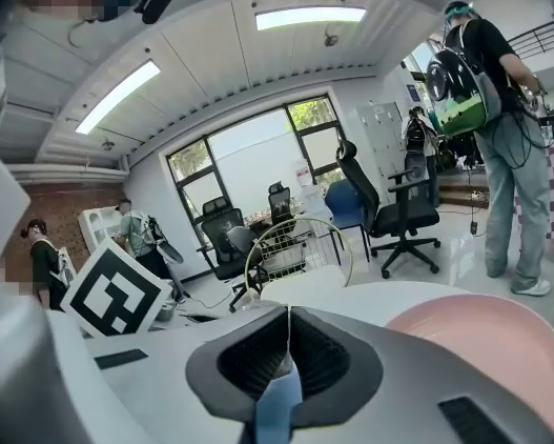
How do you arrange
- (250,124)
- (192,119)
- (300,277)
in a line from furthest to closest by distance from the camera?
(250,124)
(192,119)
(300,277)

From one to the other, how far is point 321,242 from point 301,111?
258.6 cm

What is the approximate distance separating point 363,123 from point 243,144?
2168 millimetres

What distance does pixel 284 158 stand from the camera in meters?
2.95

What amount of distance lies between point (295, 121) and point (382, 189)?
2067 millimetres

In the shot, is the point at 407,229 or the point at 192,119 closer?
the point at 407,229

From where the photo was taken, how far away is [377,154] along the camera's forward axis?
2.21 meters

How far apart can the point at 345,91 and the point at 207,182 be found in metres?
3.25

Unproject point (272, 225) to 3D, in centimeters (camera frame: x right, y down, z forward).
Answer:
(-7.5, 6.3, 277.3)

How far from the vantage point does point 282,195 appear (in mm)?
2571

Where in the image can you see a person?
(498, 123)

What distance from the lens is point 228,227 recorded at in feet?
6.12

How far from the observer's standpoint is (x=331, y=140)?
290.3cm

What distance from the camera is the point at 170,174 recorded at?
2.88 m

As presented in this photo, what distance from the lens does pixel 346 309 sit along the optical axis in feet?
0.84

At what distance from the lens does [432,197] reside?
1686mm

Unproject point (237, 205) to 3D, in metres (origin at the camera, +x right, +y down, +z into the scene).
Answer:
(-0.780, -0.320, 3.070)

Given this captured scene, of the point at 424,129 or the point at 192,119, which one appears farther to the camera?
the point at 192,119
